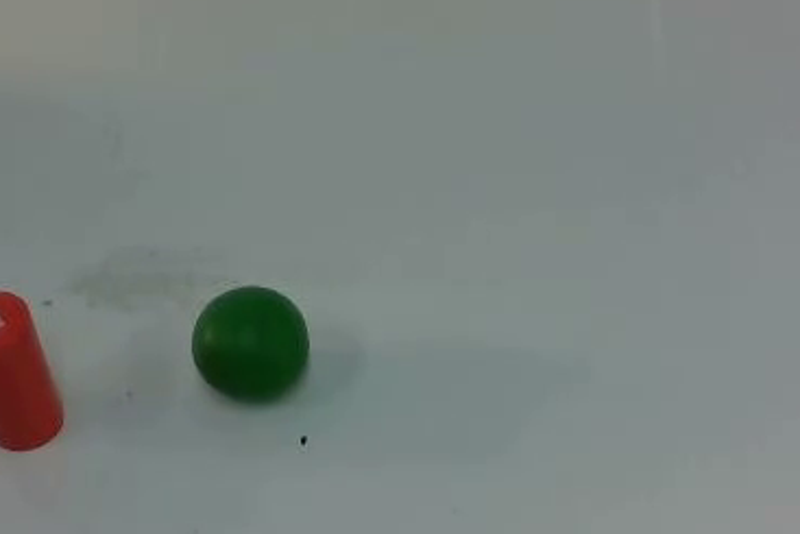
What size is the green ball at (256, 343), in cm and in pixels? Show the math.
Real size ≈ 4.4 cm
Opposite edges: (192, 343), (308, 343)
Apparent size = 308 - 192 = 116 px
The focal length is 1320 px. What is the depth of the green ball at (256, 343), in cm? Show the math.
Distance = focal length · real size / apparent size = 1320 · 4.4 / 116 = 50.1 cm
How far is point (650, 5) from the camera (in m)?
0.676
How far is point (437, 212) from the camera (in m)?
0.583
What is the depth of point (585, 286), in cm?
54.9
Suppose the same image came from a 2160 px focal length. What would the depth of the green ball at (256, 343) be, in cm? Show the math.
Distance = focal length · real size / apparent size = 2160 · 4.4 / 116 = 81.9 cm
